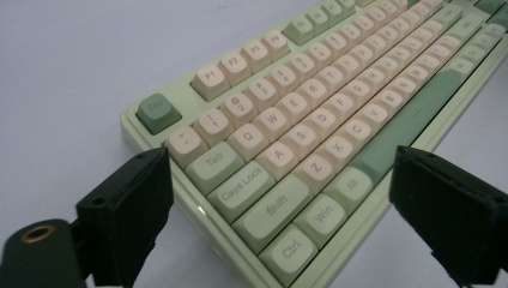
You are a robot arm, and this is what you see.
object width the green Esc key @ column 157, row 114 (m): 0.019
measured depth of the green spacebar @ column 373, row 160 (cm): 14.4
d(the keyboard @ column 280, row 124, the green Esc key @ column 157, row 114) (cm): 6.9
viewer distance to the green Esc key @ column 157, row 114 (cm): 14.2
